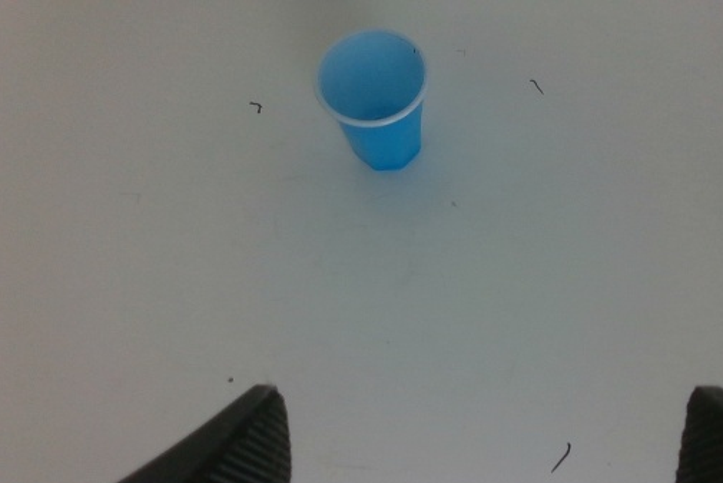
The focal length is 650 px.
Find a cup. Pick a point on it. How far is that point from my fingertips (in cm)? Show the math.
Where the fingertips would meet: pixel (488, 429), depth ≈ 11.9 cm
Cup: pixel (371, 83), depth ≈ 45.1 cm
Forward = object depth − fingertip depth = 45.1 − 11.9 = 33.2 cm
Right of the fingertips ≈ -6.3 cm
Down from the fingertips ≈ -15.2 cm
Total distance = √(forward² + right² + down²) = √(33.2² + (-6.3)² + (-15.2)²) = 37.1 cm
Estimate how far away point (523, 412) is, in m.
0.412
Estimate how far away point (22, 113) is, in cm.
51.2
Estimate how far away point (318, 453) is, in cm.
40.8
